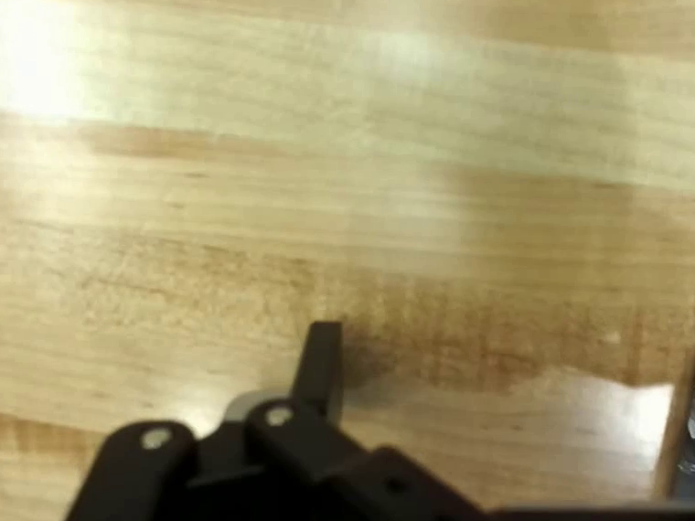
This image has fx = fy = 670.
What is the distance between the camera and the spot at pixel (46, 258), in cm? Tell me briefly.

Along the camera's viewing axis, the spot at pixel (46, 258) is 17.5 centimetres out.

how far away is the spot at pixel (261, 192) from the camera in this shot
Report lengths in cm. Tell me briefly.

The spot at pixel (261, 192) has a depth from the camera of 16.3 centimetres.

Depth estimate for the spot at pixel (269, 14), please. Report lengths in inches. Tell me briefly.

Seen from the camera, the spot at pixel (269, 14) lies at a depth of 6.2 inches.

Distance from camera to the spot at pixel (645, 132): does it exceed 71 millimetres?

yes

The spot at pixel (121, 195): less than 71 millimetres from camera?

no

